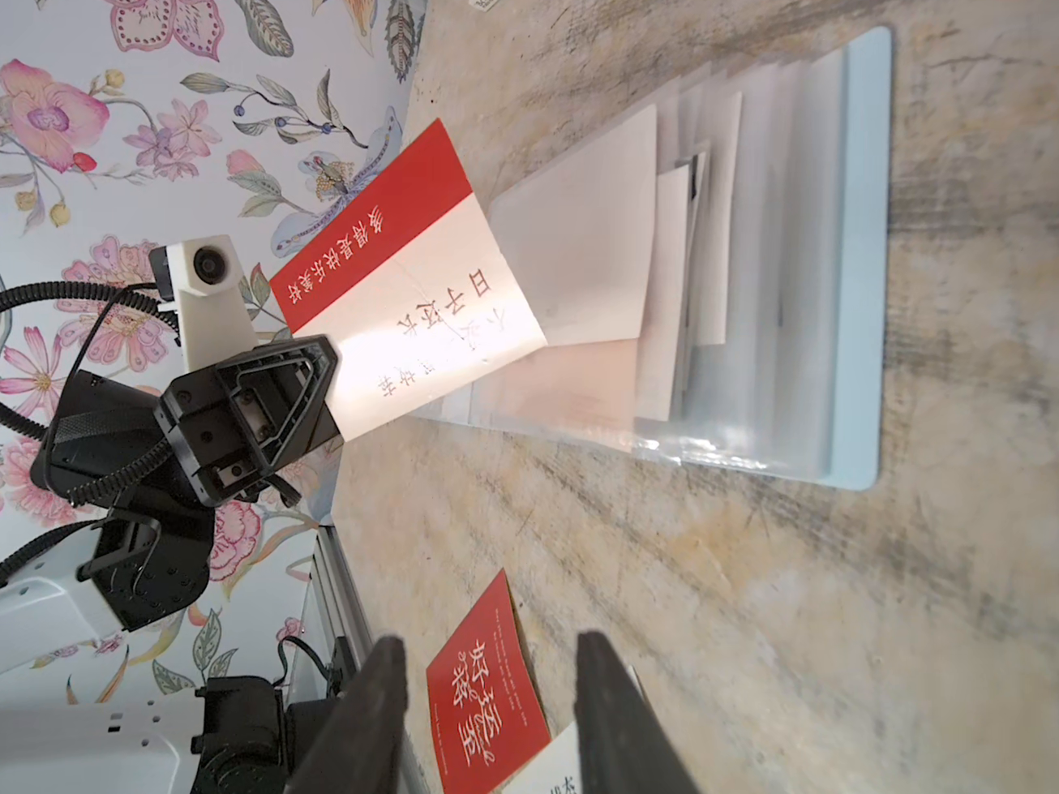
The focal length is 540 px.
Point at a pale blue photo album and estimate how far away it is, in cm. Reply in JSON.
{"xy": [859, 277], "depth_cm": 17.9}
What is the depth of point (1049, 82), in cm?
14.5
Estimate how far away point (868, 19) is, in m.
0.189
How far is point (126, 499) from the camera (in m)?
0.336
